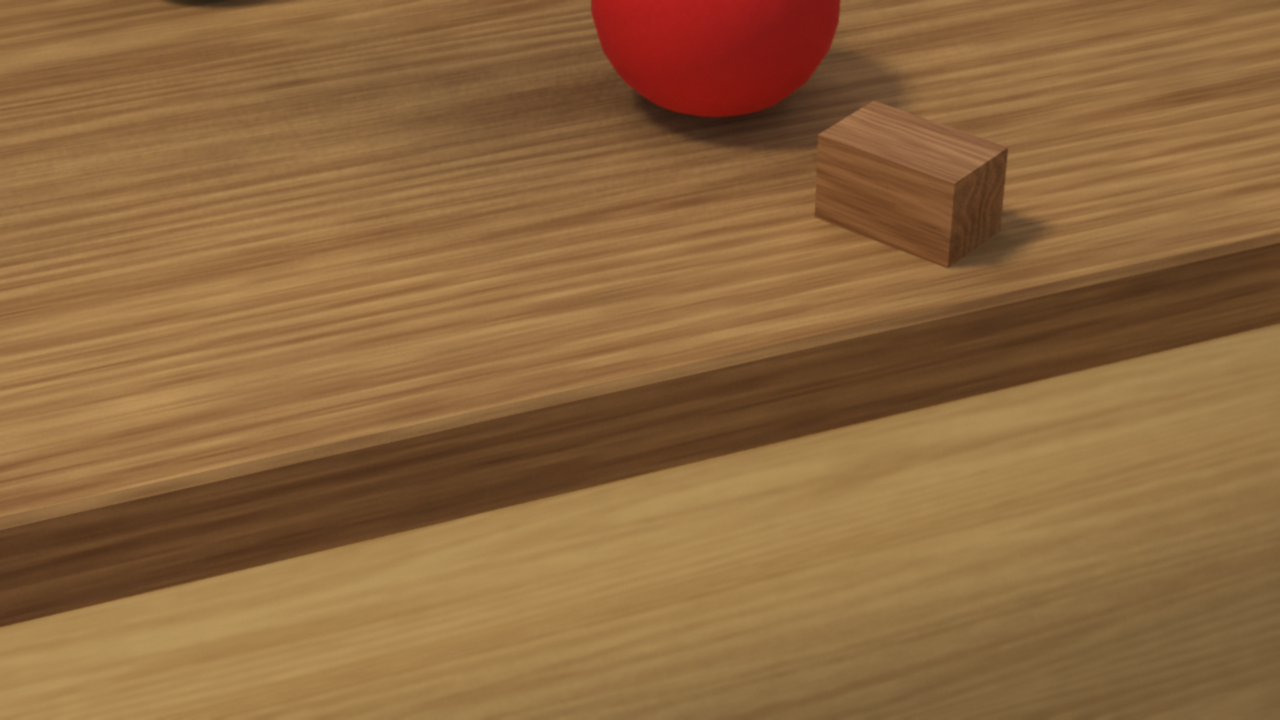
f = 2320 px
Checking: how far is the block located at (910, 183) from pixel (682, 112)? Roughly 89 mm.
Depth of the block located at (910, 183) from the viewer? Somewhere near 593 mm.
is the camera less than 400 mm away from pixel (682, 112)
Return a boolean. False
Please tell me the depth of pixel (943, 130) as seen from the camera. 608 mm.
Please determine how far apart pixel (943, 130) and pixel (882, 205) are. Straight line: 27 mm.
